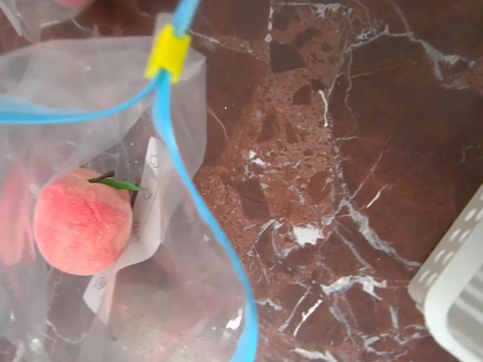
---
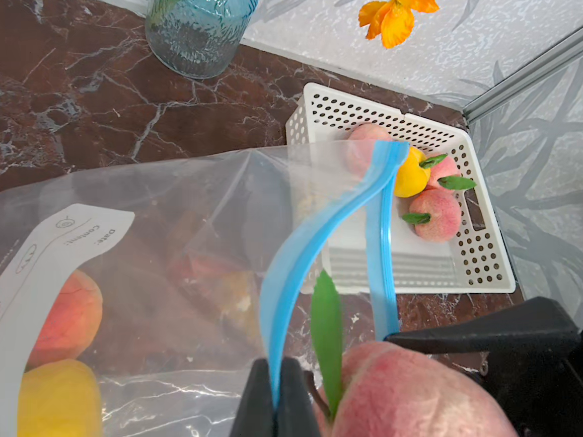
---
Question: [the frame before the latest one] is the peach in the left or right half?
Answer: left

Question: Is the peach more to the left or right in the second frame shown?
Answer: right

